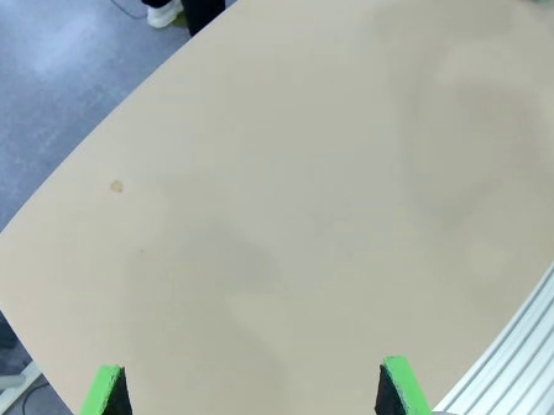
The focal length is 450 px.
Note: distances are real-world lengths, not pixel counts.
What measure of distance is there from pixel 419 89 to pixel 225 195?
0.30 meters

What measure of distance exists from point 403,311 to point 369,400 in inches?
4.45

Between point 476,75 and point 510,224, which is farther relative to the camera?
point 476,75

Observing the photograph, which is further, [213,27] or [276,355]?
[213,27]

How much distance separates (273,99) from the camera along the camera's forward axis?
23.93 inches

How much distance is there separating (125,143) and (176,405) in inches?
14.40

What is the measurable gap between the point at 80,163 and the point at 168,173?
0.14m

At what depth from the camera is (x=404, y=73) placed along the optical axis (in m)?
0.60

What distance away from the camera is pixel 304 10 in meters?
0.65

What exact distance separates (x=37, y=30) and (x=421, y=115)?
6.713 feet

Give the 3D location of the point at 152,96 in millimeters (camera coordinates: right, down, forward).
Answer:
(-181, -166, 633)

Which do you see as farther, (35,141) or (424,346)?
(35,141)

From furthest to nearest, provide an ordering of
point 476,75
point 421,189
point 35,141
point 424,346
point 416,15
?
point 35,141 → point 416,15 → point 476,75 → point 421,189 → point 424,346

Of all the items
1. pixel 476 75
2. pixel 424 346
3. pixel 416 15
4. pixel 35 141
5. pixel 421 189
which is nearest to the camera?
pixel 424 346

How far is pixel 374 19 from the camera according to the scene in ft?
2.07

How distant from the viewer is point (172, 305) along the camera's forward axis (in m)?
0.54

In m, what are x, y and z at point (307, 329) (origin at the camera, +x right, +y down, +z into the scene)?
(0.037, 0.143, 0.516)

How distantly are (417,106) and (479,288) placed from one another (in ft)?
0.83

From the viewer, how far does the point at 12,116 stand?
1753 millimetres

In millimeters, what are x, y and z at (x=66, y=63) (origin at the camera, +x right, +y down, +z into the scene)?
(-930, -666, 1795)

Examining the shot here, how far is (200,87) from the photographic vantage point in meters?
0.63

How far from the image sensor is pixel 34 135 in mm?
1703

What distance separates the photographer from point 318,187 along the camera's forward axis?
56.5cm
